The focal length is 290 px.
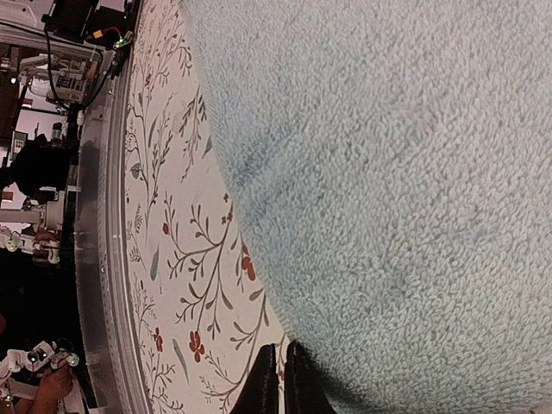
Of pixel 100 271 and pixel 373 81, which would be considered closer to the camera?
pixel 373 81

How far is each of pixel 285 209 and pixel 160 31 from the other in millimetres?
274

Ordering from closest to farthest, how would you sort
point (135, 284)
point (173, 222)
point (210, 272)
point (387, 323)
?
point (387, 323), point (210, 272), point (173, 222), point (135, 284)

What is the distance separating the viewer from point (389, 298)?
2.61 inches

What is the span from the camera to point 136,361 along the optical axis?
9.17 inches

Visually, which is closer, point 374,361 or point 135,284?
point 374,361

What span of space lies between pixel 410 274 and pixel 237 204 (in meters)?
0.073

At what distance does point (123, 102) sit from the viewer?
1.070 ft

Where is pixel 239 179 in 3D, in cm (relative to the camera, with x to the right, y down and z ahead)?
(-1.5, -1.0, 11.6)

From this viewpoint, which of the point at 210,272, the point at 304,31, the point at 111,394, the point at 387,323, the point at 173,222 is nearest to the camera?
the point at 387,323

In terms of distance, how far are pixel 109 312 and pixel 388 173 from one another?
14.24 inches

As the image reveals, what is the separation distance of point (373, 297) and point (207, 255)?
0.313ft

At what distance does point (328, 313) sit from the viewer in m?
0.082

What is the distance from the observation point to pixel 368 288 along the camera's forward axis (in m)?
0.071

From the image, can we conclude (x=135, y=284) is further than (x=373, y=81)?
Yes

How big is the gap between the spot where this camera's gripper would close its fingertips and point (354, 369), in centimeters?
2.9

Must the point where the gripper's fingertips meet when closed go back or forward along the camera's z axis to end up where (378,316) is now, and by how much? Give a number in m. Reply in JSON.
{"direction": "back", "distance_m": 0.025}

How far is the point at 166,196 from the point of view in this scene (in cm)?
18.8

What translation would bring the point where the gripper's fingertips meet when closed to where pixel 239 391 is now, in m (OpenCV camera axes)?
(-0.019, 0.036, 0.026)

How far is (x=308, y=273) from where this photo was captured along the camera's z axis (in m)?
0.088

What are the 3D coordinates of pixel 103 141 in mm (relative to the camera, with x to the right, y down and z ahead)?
(-274, -100, 399)

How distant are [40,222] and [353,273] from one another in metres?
1.135

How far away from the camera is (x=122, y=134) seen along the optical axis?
0.309 metres

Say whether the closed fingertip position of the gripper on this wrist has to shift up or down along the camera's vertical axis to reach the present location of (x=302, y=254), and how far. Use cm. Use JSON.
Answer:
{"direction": "up", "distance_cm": 3.7}

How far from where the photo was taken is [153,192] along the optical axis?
20.7cm

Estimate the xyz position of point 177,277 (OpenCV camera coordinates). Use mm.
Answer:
(-61, 44, 169)

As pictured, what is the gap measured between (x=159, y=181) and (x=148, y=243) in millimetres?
48
